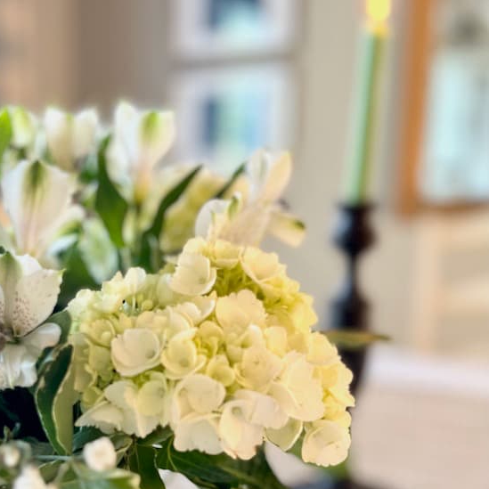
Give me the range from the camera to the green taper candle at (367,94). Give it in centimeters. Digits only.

89.0

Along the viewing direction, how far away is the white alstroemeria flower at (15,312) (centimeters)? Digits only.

57.2

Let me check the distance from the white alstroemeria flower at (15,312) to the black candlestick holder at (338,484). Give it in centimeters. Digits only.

41.3

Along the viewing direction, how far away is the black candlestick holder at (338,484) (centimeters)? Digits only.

91.1

